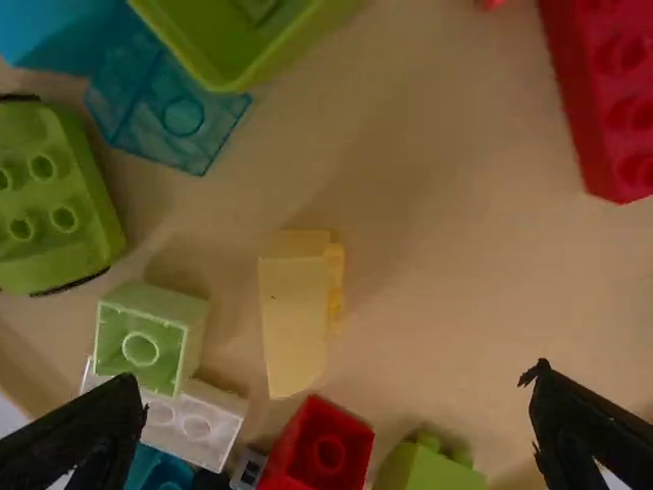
Question: Tell me which way, left or right, the TCP should go for the white brick at <199, 419>.
Answer: Left.

Question: 0.02 m forward along the gripper axis — would that still leave it short of the white brick at <199, 419>?
Answer: Yes.

Question: Does the hand have to go higher or lower in its camera image to point at the white brick at <199, 419>?
Answer: Down.

